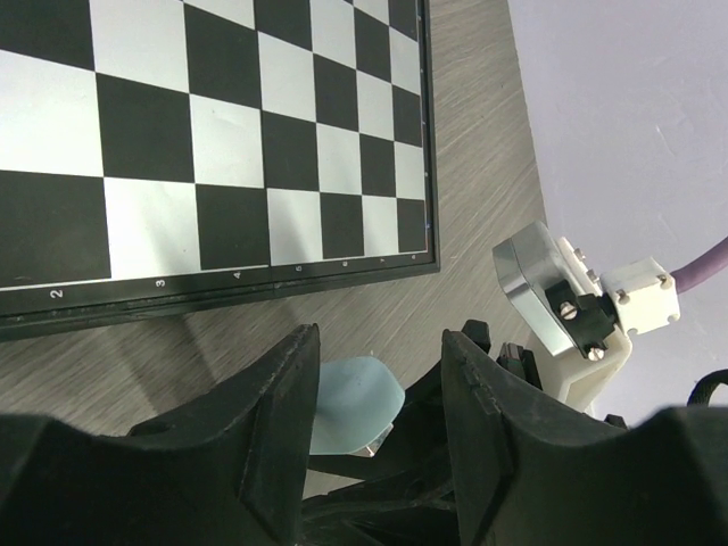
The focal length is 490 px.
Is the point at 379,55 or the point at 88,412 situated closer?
the point at 88,412

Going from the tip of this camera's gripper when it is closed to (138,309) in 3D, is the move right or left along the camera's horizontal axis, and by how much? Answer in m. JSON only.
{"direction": "left", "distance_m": 0.085}

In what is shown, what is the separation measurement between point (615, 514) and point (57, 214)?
0.571 feet

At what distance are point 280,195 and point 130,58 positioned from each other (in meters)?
0.082

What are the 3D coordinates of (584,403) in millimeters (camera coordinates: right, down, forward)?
(81, 48, 176)

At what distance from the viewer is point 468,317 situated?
0.437m

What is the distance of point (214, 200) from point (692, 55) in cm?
49.7

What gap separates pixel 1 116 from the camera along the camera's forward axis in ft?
0.490

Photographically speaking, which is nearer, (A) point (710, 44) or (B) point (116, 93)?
(B) point (116, 93)

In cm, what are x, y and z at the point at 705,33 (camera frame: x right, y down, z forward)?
(32.6, -22.8, 45.0)

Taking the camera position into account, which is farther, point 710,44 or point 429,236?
point 710,44

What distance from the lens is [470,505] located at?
0.091 metres

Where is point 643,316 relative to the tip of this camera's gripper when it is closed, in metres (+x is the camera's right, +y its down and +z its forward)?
(0.086, -0.005, 0.005)

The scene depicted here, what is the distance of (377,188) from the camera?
0.969 ft

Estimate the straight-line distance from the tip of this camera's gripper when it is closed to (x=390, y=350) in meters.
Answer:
0.197

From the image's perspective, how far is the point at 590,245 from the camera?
612 mm

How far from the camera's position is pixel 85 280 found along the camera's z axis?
167mm

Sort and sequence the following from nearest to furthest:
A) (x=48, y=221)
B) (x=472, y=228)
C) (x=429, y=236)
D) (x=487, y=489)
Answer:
(x=487, y=489) → (x=48, y=221) → (x=429, y=236) → (x=472, y=228)

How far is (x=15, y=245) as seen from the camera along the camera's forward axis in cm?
15.2

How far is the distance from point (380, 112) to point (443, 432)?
188 millimetres

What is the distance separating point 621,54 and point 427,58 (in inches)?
11.14

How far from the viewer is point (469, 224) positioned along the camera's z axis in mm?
439

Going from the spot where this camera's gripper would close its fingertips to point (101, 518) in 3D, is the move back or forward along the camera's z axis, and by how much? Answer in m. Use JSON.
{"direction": "back", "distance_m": 0.108}

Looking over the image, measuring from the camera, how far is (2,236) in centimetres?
14.9

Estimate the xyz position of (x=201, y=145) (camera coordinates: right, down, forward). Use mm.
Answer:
(-65, -52, 202)

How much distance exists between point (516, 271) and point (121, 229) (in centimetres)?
14.1

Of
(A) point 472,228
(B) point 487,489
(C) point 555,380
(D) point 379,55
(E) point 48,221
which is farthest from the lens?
(A) point 472,228
